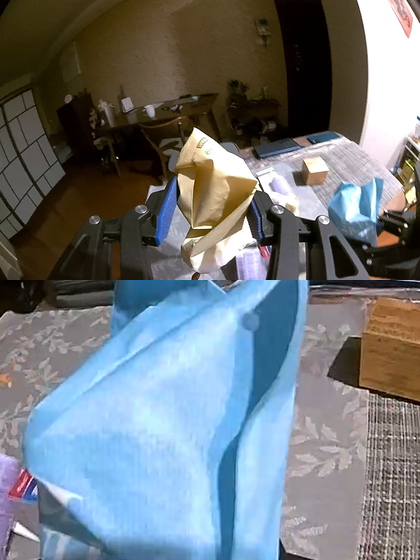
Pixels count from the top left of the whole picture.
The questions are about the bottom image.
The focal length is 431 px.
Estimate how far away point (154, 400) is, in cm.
7.9
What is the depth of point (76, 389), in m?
0.08
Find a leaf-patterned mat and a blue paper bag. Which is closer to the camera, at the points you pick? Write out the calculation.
Leaf-patterned mat: at (322, 444), depth ~ 25.3 cm
Blue paper bag: at (181, 457), depth ~ 7.8 cm
Depths: 7.8 < 25.3
Closer: blue paper bag
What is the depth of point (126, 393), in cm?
7.9
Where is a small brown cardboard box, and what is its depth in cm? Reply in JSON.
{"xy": [404, 352], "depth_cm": 24.0}
